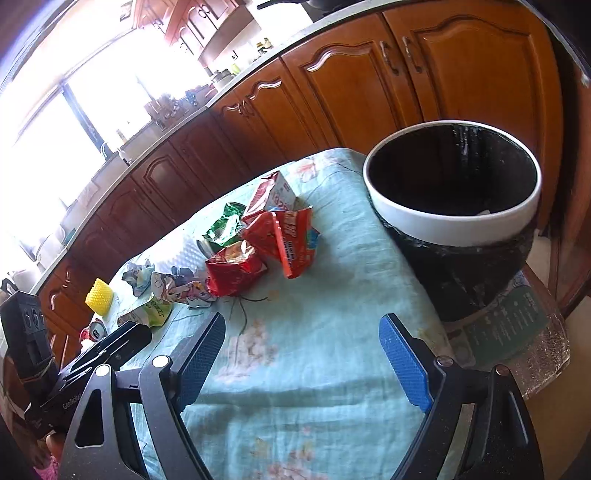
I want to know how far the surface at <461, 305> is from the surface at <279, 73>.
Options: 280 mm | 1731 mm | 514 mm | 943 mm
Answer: 943 mm
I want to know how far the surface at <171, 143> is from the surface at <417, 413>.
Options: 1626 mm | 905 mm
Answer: 1626 mm
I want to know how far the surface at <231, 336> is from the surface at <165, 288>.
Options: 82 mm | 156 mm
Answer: 82 mm
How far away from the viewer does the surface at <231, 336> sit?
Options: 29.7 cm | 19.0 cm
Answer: 19.0 cm
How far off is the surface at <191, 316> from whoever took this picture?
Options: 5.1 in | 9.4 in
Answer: 9.4 in
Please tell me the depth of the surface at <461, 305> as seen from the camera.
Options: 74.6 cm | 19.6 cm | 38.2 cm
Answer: 19.6 cm
